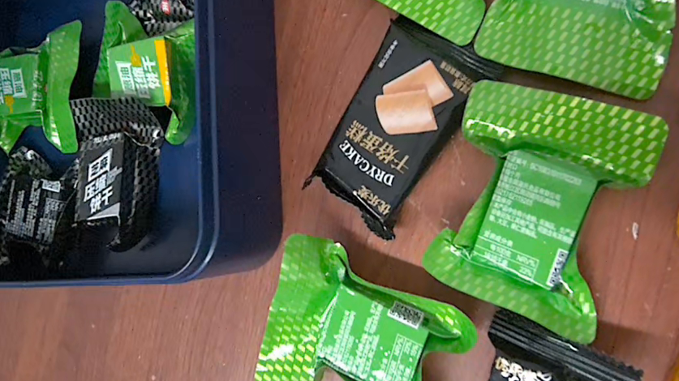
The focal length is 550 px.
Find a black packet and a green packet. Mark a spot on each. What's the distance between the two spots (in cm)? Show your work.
Black packet: pixel (368, 170), depth ≈ 22.7 cm
Green packet: pixel (569, 143), depth ≈ 20.0 cm
Difference across the image ≈ 7.3 cm
Depth difference = 22.7 - 20.0 = 2.7 cm
Straight-line distance = √(difference across the image² + depth difference²) = √(7.3² + 2.7²) = 7.8 cm
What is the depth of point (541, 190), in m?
0.198
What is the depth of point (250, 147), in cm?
24.2
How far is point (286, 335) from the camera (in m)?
0.234
